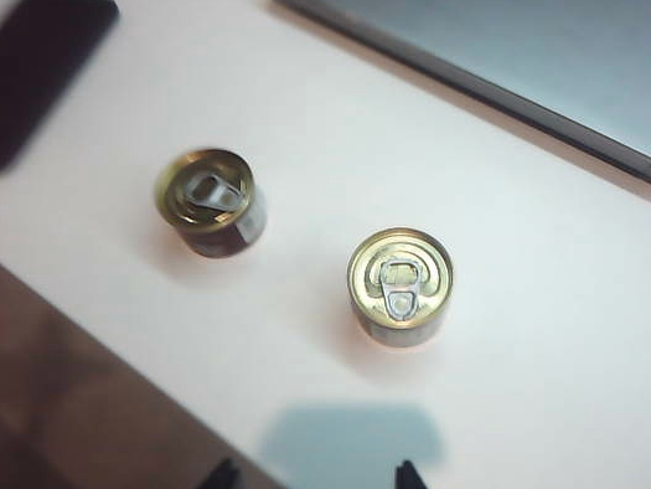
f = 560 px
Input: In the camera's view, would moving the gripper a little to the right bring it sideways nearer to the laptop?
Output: Yes.
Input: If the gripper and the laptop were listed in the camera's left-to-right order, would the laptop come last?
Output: Yes.
